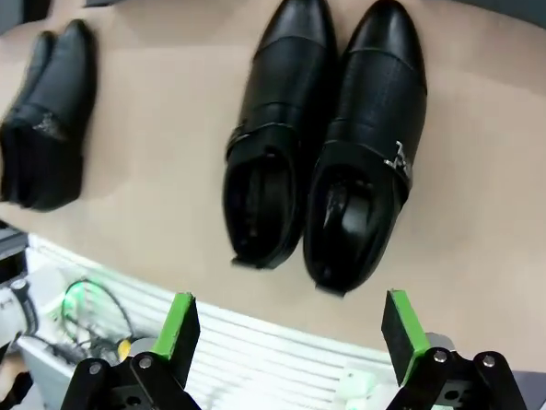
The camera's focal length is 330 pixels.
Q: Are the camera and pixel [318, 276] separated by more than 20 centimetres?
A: Yes.
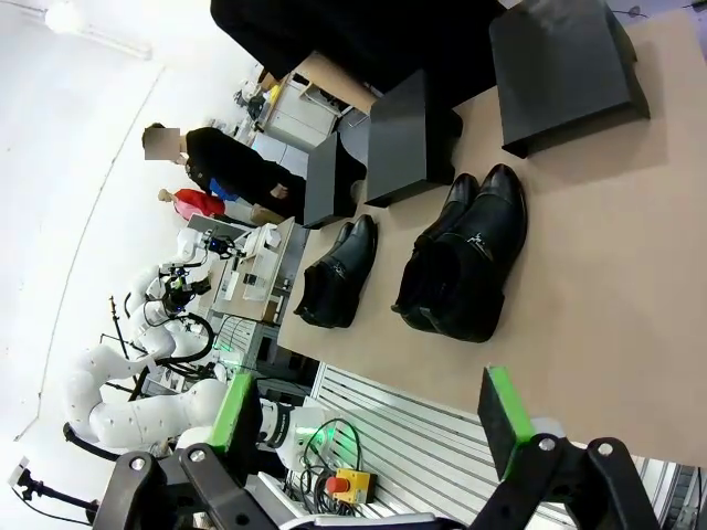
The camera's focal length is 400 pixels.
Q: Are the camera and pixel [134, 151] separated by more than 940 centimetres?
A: No.
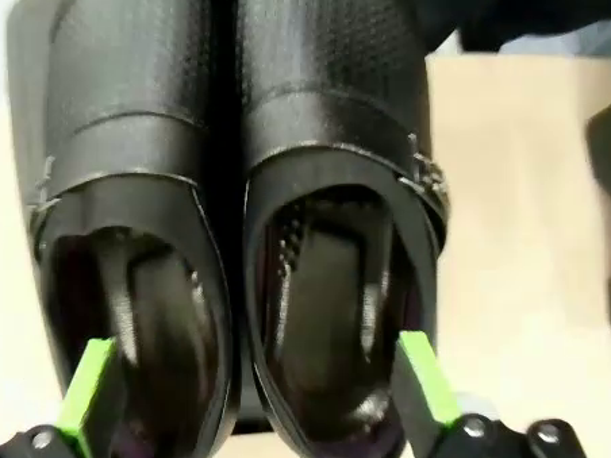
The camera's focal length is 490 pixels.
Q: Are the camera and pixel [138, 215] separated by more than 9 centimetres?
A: Yes.
